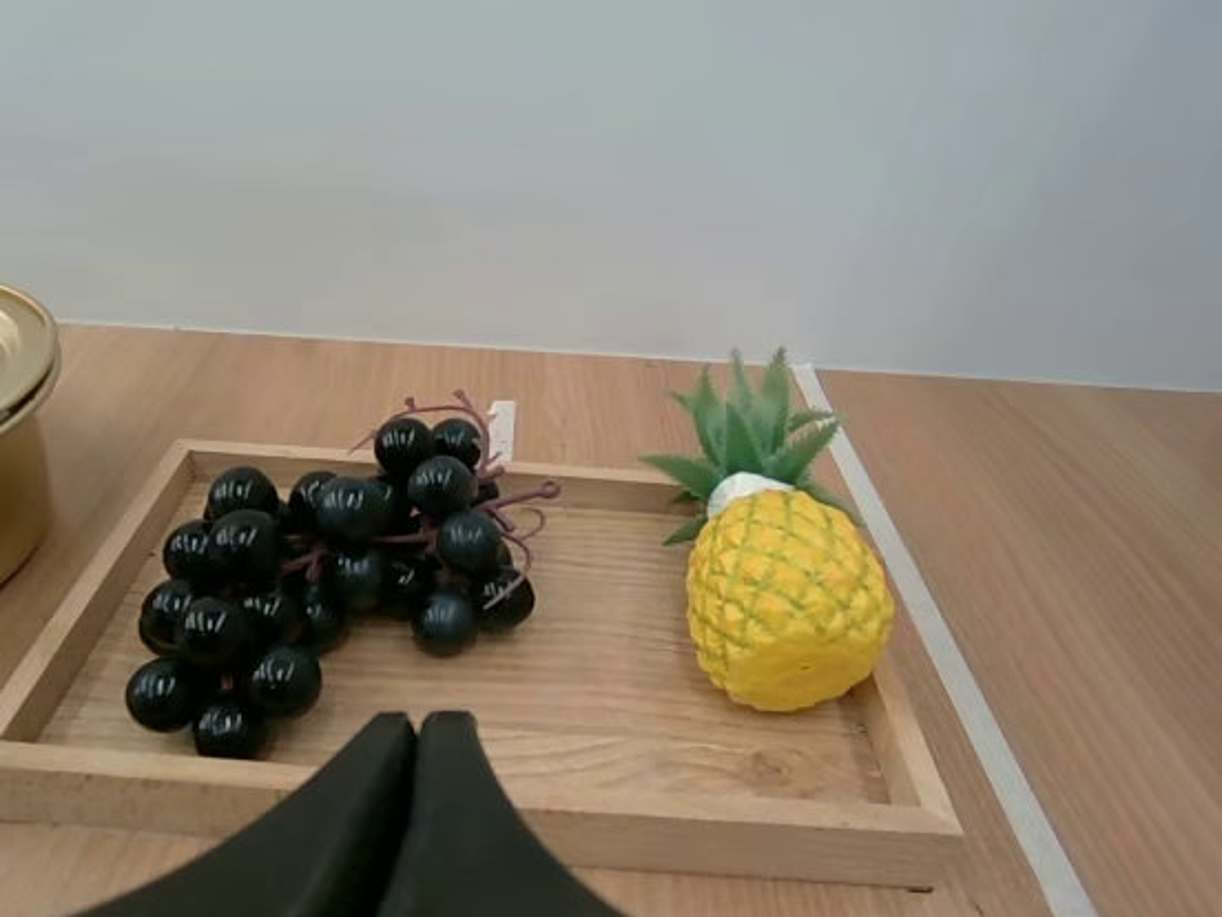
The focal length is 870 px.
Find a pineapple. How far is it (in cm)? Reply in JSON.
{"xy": [786, 588], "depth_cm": 23.4}
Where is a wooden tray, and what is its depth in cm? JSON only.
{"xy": [634, 767], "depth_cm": 24.8}
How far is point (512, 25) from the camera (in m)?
0.38
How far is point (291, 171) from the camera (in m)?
0.42
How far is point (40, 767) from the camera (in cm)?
22.0
